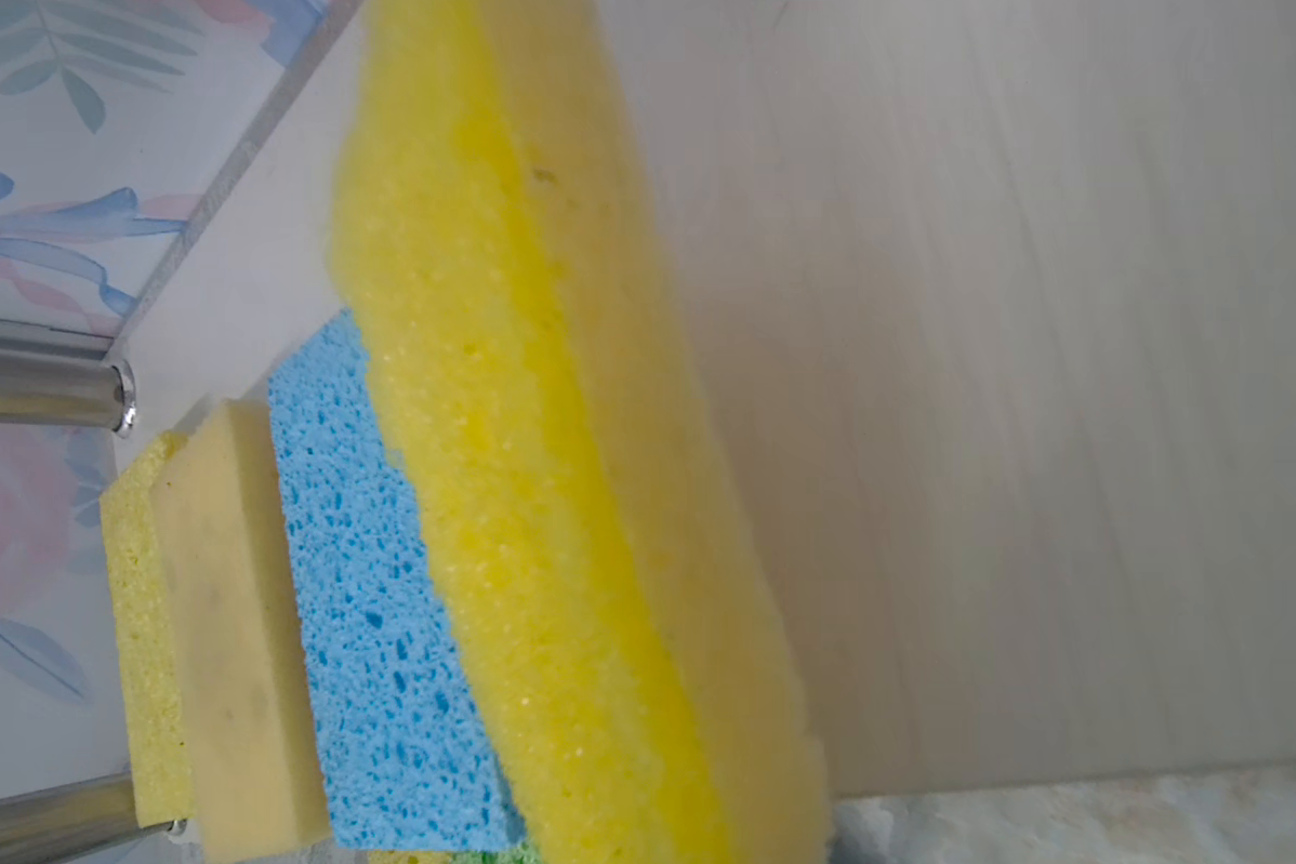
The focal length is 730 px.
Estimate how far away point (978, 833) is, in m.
0.167
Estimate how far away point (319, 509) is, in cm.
18.3
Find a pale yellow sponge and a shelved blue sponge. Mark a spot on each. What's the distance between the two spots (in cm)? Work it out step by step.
Pale yellow sponge: at (215, 490), depth ≈ 20.3 cm
Shelved blue sponge: at (417, 792), depth ≈ 16.2 cm
Offset in the image plane ≈ 9.9 cm
Depth offset = 20.3 − 16.2 = 4.1 cm
Straight-line distance = √(offset in the image plane² + depth offset²) = √(9.9² + 4.1²) = 10.7 cm
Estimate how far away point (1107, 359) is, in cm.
9.0
